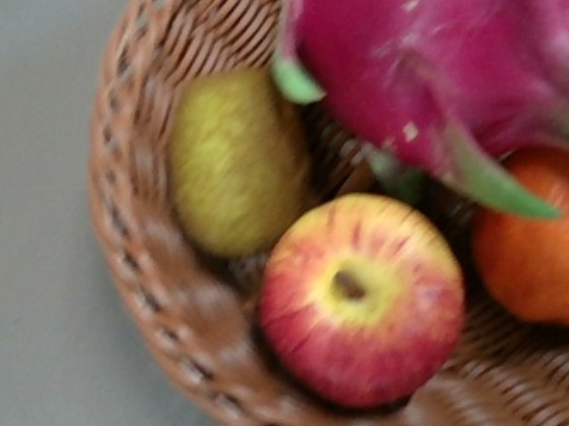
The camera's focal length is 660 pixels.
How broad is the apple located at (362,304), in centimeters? 6.7 cm.
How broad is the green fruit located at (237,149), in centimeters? 5.0 cm.
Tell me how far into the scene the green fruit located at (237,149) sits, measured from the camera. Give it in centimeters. 22.3 cm.
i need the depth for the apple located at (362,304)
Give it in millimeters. 215 mm.
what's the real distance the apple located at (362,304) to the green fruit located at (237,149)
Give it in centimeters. 6.7 cm.
